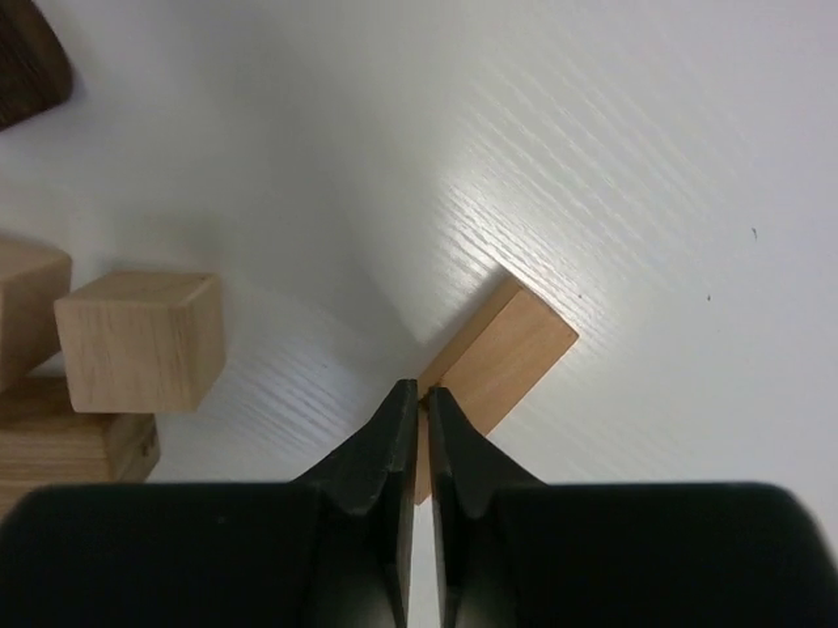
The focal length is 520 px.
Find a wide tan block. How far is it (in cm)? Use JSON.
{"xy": [140, 334], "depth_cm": 12.3}
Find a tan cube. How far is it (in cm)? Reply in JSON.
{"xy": [50, 445], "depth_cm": 12.9}
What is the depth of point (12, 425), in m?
0.129
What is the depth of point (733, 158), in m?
0.151
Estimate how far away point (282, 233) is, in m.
0.145
